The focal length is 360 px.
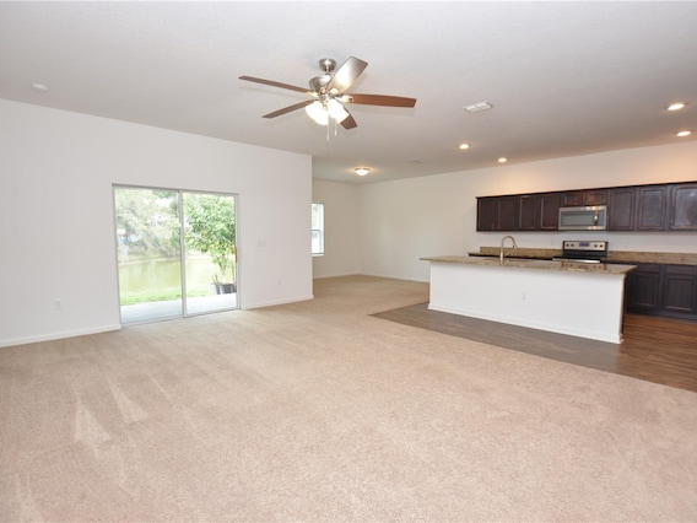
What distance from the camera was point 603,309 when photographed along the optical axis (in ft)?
13.9

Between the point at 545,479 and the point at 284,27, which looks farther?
the point at 284,27

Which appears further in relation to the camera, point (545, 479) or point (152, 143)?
point (152, 143)

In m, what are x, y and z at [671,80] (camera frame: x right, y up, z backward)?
(3.04, 1.70, -3.21)

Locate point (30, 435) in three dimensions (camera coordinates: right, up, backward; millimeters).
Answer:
(-2100, -1150, -2463)

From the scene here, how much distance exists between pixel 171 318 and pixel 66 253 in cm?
158

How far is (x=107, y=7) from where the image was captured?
2395 mm

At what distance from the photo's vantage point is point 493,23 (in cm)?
243

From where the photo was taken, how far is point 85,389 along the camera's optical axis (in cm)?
314

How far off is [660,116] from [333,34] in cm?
422

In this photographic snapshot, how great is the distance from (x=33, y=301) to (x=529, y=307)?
6336 mm

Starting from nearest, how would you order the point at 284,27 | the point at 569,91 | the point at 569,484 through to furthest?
1. the point at 569,484
2. the point at 284,27
3. the point at 569,91

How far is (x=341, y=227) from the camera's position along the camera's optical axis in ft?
34.2

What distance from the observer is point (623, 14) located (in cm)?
227

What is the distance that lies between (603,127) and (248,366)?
5.37 m

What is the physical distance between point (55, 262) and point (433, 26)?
4.96m

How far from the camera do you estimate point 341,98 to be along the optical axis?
2908 mm

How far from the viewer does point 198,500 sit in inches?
73.0

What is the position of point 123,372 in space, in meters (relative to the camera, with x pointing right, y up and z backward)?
(-2.14, -1.06, -3.51)

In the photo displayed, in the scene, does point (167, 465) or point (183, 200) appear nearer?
point (167, 465)

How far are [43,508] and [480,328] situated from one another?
14.8ft

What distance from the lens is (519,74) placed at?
3.18 metres

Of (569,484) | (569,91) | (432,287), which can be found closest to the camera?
(569,484)
